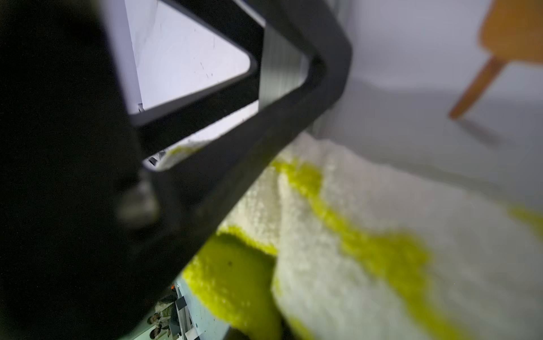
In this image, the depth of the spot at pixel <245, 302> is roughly 64 mm.
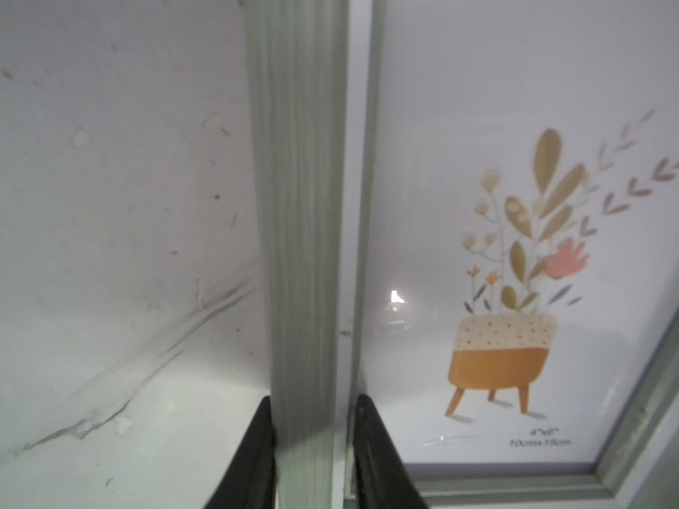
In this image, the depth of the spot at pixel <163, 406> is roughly 102 mm.
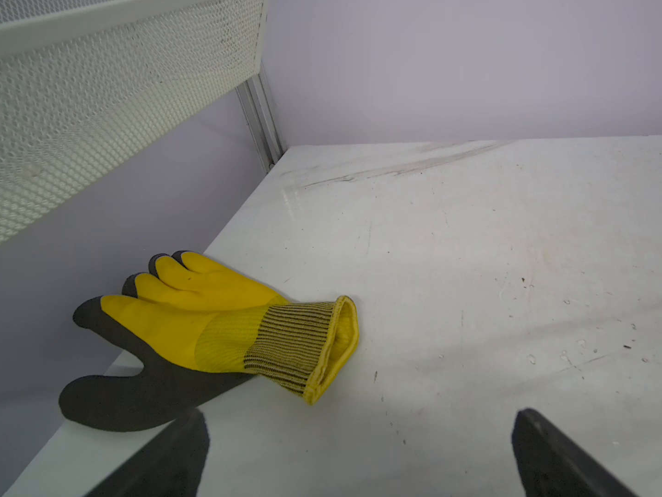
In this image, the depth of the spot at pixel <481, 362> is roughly 185 mm.
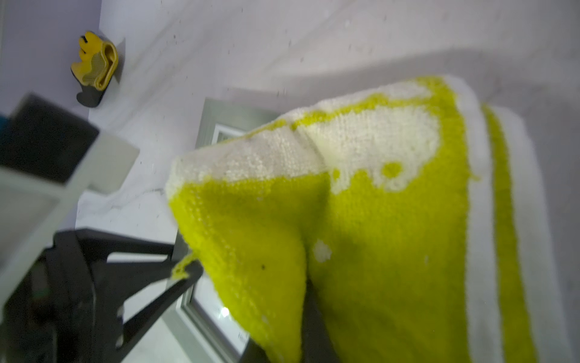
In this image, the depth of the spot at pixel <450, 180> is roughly 67 mm.
